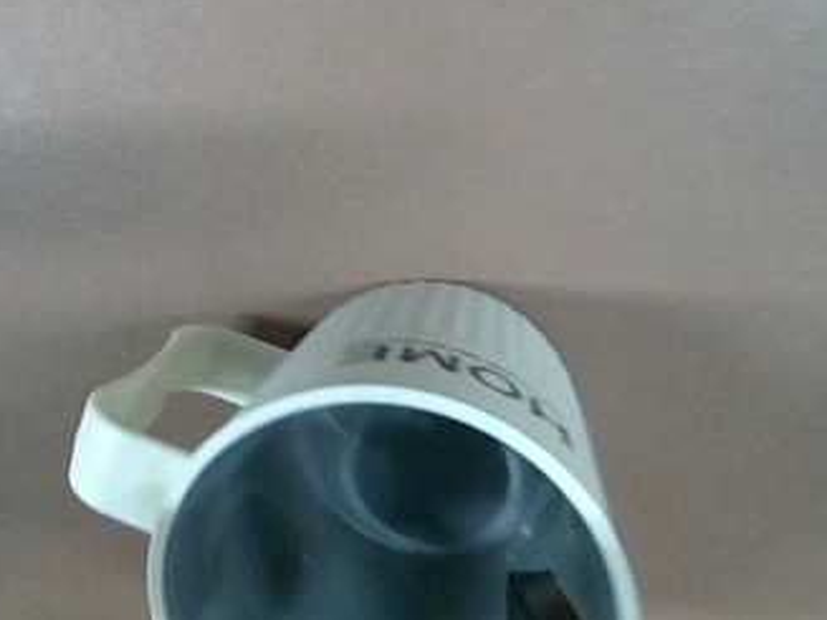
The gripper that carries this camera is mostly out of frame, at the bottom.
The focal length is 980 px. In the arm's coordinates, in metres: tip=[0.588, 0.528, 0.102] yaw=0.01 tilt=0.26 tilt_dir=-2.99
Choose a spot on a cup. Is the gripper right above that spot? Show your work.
Cup: pixel (398, 464)
Where the gripper would land: (324, 430)
Gap right in the picture: about 0.017 m
Gap up in the picture: about -0.010 m
Picture right, in the arm's axes = (cos(yaw), sin(yaw)) = (cos(0.01), sin(0.01)) = (1.000, 0.010)
Picture up, in the arm's axes = (-sin(yaw), cos(yaw)) = (-0.010, 1.000)
Move = gap right * picture right + gap up * picture up = 0.017 * (1.000, 0.010) + (-0.010) * (-0.010, 1.000) = (0.017, -0.010) m
Target = tip + move = (0.588, 0.528) + (0.017, -0.010) = (0.605, 0.518) m
Length of the move = sqrt(0.017^2 + (-0.010)^2) = 0.01972 m
Lined up (within 0.02 m)? 0.01972 < 0.02, so yes
